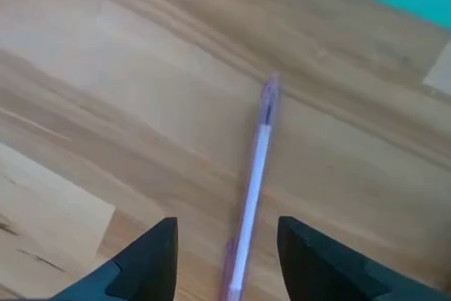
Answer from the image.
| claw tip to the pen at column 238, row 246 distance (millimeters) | 82 |
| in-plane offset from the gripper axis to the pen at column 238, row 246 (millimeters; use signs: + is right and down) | (10, 48) |
